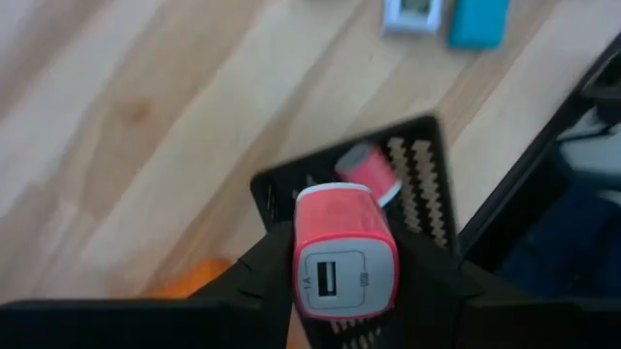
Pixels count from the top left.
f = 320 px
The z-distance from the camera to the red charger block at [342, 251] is 3.2 inches.
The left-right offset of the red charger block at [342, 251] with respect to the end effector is 0.1 inches to the left.
